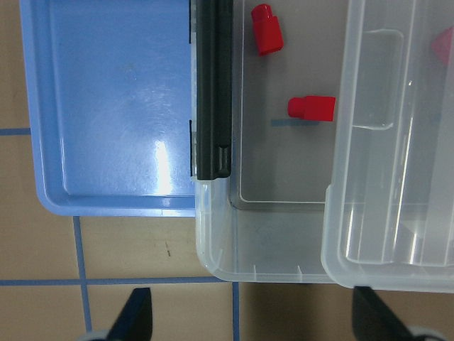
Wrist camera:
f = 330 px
What's the distance between the gripper's fingertips and the red block at (267, 28)? Report lengths in millimeters. Roughly is fine. 347
How far is the blue tray at (108, 62) from where the fingertips are? Report lengths in millimeters. Roughly is fine. 406
